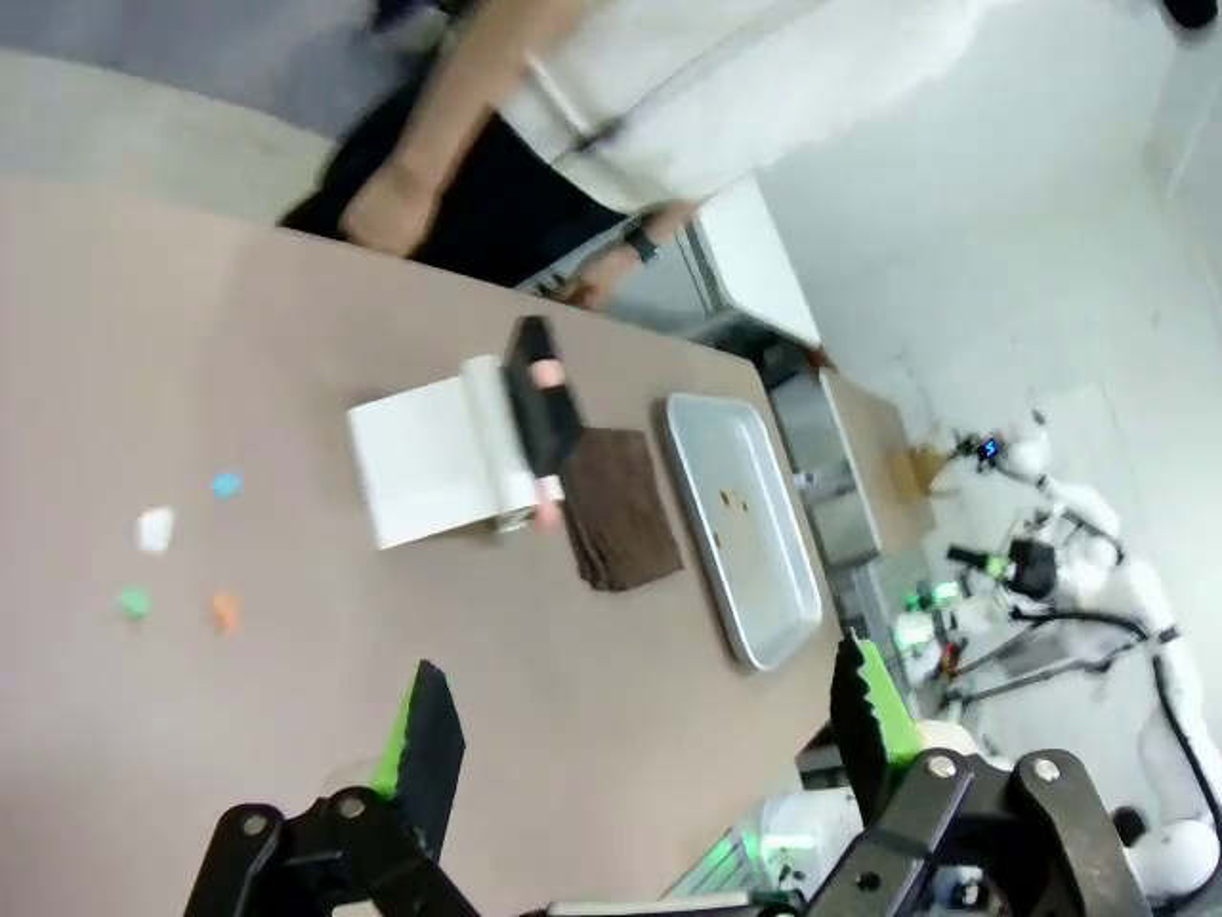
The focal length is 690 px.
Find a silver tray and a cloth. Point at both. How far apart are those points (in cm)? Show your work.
Silver tray: pixel (728, 469), depth ≈ 97.2 cm
Cloth: pixel (621, 535), depth ≈ 67.7 cm
Difference in the image plane ≈ 16.9 cm
Depth difference = 97.2 - 67.7 = 29.5 cm
Straight-line distance = sqrt(difference in the image plane^2 + depth difference^2) = sqrt(16.9^2 + 29.5^2) = 34.0 cm
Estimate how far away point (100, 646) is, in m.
0.28
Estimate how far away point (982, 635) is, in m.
2.11
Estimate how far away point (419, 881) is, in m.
0.08
